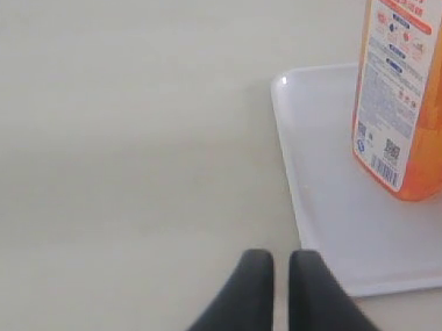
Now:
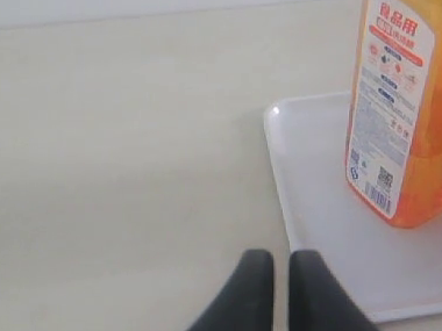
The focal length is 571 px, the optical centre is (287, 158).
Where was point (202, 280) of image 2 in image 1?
[206, 248]
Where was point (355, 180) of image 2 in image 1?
[361, 153]
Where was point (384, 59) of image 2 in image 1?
[392, 28]
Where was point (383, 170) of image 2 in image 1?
[390, 142]
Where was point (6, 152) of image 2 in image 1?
[14, 119]
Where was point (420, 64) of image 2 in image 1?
[429, 32]
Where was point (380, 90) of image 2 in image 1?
[388, 60]
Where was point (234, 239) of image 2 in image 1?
[238, 209]
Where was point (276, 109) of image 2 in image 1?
[284, 80]
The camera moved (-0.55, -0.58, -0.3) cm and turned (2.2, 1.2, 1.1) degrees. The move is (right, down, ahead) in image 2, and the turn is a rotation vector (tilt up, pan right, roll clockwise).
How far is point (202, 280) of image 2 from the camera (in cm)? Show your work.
Match in image 1: (206, 248)
Lens distortion: small
With the camera's turn undone = (206, 248) rotated by (-2.2, -1.2, -1.1) degrees = (195, 273)
Parallax in x = 195 - 202 = -7 px, too small to triangulate
Estimated depth: about 43.5 cm
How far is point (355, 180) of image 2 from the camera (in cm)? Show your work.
Match in image 1: (361, 153)
Lens distortion: small
With the camera's turn undone = (361, 153) rotated by (-2.2, -1.2, -1.1) degrees = (349, 174)
Parallax in x = 349 - 355 = -6 px, too small to triangulate
Estimated depth: about 47.5 cm
